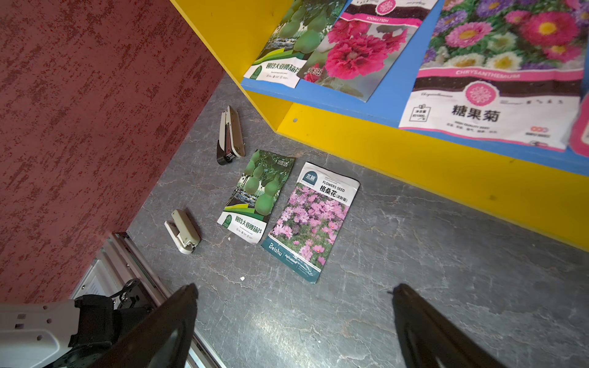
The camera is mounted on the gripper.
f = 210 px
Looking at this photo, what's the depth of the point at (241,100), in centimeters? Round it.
Roughly 57 centimeters from the viewpoint.

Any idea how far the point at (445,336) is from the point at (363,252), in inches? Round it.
That's roughly 10 inches.

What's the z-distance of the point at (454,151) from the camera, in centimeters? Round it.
Estimated at 30 centimeters.

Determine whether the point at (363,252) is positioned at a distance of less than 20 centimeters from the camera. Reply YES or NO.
NO

